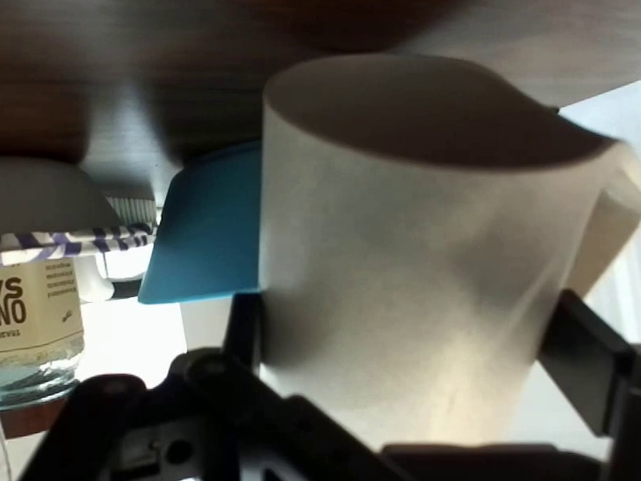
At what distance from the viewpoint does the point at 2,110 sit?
6.27 inches

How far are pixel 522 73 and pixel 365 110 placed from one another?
11.8cm

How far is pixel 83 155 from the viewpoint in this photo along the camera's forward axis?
233 millimetres

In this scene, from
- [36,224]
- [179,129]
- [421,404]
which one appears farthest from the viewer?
[179,129]

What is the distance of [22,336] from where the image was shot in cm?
23.2

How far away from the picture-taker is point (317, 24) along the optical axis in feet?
0.45

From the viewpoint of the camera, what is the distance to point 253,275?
21.9cm

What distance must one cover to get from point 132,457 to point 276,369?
5.4 cm

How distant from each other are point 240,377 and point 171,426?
16 mm

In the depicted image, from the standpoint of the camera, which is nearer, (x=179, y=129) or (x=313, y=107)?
(x=313, y=107)

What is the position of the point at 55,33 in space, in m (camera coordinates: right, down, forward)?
(-0.054, -0.043, 0.117)

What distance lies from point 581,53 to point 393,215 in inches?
5.23

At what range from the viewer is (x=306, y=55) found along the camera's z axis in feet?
0.52

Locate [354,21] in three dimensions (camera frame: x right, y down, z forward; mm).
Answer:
(8, -53, 141)

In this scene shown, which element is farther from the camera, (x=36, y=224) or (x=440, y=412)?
(x=36, y=224)

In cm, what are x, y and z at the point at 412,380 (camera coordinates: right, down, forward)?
(2.2, 3.3, 14.0)

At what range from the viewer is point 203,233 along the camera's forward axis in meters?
0.24

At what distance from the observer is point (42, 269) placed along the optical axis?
0.24 metres

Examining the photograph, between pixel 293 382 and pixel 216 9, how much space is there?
9.2cm

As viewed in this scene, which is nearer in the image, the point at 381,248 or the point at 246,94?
the point at 381,248

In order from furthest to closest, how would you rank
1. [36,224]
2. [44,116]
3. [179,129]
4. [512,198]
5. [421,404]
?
[179,129] > [36,224] > [44,116] > [421,404] > [512,198]

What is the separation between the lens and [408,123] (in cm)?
12.6

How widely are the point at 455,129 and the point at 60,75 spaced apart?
0.313 feet
